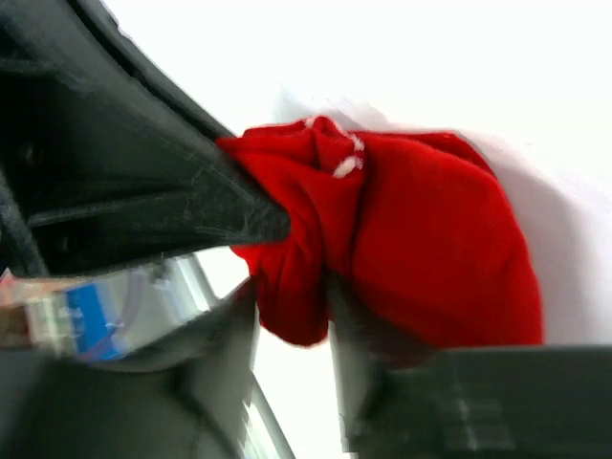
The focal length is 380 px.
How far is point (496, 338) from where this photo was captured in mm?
100

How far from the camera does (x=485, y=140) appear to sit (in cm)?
9.7

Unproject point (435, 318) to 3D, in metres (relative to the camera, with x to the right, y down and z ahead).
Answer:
(0.038, 0.026, 0.113)

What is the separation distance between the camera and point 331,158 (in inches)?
4.77

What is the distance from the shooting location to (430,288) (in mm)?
114

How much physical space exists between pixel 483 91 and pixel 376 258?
0.189 feet

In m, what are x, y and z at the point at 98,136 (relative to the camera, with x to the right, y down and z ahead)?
(-0.059, -0.027, 0.105)

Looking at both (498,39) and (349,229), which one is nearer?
(498,39)

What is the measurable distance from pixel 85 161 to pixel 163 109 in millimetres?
27

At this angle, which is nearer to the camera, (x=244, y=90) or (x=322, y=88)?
(x=322, y=88)

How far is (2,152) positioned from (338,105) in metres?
0.102

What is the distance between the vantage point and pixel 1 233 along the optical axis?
10.4 cm

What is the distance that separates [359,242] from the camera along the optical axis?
0.422 feet

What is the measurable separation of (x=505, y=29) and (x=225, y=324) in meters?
0.098

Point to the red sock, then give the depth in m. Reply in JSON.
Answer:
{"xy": [430, 249], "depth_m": 0.111}

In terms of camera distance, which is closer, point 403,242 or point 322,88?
point 403,242

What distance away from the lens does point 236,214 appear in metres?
0.130

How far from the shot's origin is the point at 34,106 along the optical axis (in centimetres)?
9.6
